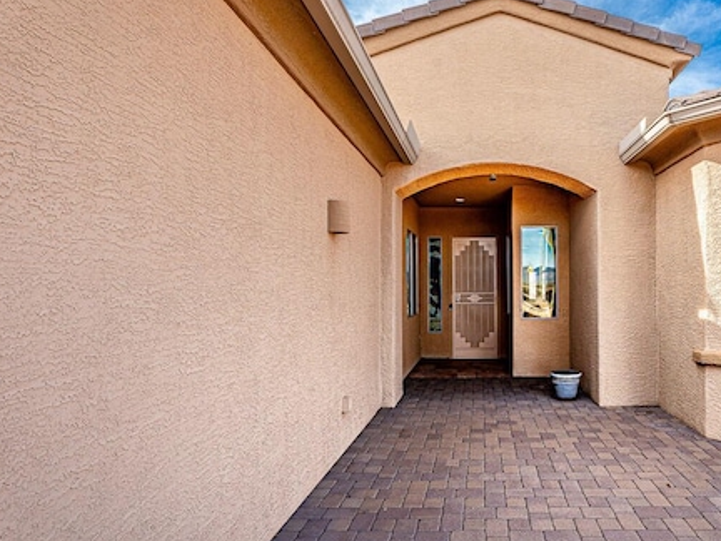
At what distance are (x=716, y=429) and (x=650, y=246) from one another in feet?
8.29

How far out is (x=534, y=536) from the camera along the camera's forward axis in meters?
3.13

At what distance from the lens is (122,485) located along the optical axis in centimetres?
197

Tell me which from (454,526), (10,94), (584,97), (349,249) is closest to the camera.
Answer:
(10,94)

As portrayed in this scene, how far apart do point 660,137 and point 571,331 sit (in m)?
3.91

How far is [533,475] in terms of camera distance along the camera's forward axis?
4163mm

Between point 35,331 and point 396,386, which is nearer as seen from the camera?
point 35,331

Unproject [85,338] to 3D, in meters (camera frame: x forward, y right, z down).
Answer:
(1.82, -0.94, 0.24)

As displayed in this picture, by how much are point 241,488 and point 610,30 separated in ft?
22.9

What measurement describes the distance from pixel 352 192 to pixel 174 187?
3.25 m

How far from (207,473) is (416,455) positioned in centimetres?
279

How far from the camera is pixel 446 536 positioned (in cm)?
321

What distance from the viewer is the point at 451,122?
6.78m

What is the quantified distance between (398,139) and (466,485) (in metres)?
3.88

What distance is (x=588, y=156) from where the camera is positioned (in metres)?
6.43

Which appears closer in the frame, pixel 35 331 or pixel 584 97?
pixel 35 331

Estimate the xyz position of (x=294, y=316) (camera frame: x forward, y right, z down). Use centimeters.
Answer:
(372, -47, 35)

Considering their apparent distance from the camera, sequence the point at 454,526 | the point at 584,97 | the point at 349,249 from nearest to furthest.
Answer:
the point at 454,526, the point at 349,249, the point at 584,97

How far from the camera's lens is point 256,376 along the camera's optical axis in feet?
10.2

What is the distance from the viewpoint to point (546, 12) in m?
6.60

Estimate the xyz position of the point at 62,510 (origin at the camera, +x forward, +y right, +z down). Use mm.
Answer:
(1709, -959, 786)

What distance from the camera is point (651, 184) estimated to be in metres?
6.25
